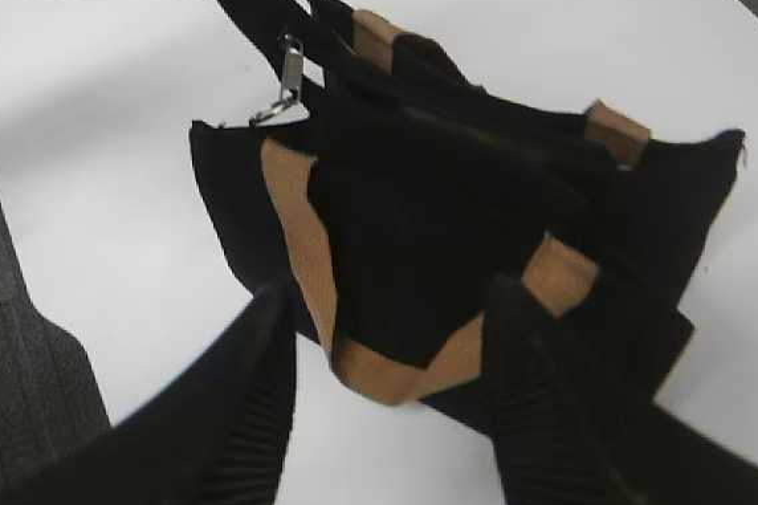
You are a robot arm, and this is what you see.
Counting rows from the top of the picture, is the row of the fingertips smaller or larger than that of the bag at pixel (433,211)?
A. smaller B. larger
B
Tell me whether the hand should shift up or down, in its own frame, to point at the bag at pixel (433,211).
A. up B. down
B
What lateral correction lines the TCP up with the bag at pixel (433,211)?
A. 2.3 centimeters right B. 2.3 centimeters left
A
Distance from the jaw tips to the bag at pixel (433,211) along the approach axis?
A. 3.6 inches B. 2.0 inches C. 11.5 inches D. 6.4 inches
D
